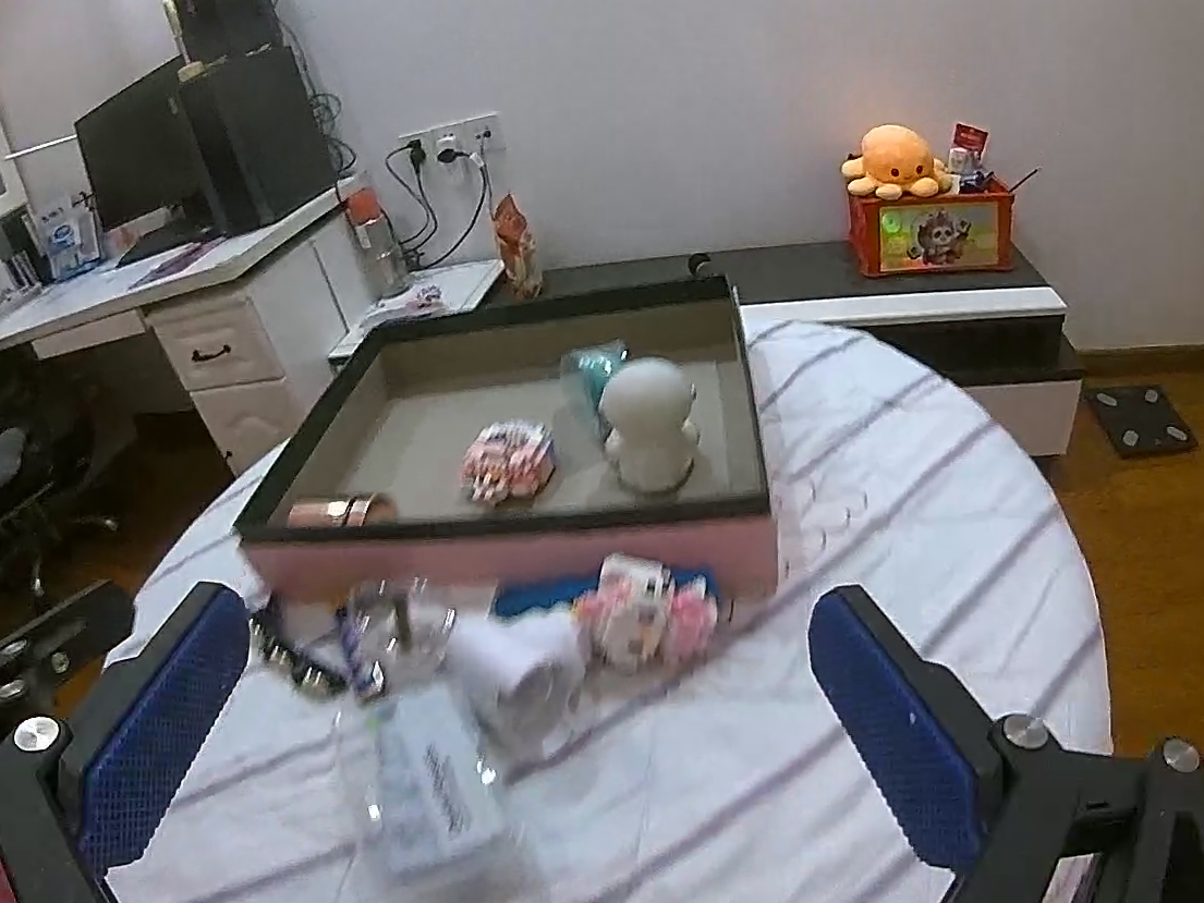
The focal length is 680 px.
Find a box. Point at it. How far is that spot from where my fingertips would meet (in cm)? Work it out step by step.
Where the fingertips would meet: at (529, 587), depth ≈ 12.9 cm
Box: at (394, 424), depth ≈ 50.4 cm
Ahead = object depth - fingertip depth = 50.4 - 12.9 = 37.5 cm
Right of the fingertips ≈ -9.9 cm
Down from the fingertips ≈ -1.9 cm
Total distance = √(ahead² + right² + down²) = √(37.5² + (-9.9)² + (-1.9)²) = 38.8 cm
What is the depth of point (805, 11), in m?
1.098
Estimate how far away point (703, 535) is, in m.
0.281
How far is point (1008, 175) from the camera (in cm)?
113.2
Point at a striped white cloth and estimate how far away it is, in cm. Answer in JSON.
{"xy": [721, 895], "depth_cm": 17.6}
